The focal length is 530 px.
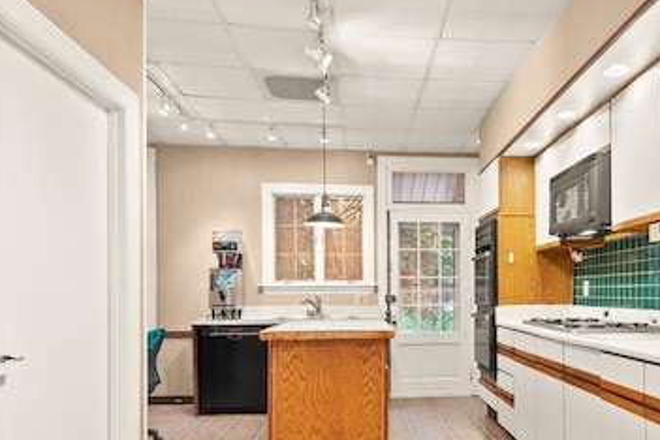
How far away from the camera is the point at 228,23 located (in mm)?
3559

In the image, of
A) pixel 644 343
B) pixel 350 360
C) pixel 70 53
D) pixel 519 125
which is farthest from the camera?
pixel 519 125

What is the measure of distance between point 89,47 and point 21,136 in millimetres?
597

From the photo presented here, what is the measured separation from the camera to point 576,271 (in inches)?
162

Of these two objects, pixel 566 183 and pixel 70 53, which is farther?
pixel 566 183

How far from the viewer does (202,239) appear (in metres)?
6.14

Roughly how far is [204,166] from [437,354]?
3.30m

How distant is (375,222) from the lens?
6.08 meters

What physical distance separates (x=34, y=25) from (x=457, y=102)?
10.6ft

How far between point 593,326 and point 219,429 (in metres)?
3.30

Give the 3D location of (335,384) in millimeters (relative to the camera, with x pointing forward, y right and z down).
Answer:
(3022, 42, 950)

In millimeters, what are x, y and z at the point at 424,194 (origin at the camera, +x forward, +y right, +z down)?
(6147, 1111, -280)

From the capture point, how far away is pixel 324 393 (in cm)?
301

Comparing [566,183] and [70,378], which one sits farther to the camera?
[566,183]

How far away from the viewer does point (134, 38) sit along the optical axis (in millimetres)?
3198

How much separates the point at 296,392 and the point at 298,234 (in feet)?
10.6

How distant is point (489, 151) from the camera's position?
477cm

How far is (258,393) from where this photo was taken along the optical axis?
209 inches

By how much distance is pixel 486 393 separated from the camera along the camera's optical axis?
4453 millimetres

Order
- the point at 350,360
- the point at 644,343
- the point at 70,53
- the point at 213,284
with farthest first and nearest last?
1. the point at 213,284
2. the point at 350,360
3. the point at 70,53
4. the point at 644,343

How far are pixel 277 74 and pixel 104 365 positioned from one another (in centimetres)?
243

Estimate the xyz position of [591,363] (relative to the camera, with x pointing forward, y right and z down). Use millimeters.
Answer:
(2330, 1252, 684)

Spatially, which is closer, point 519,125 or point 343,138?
point 519,125
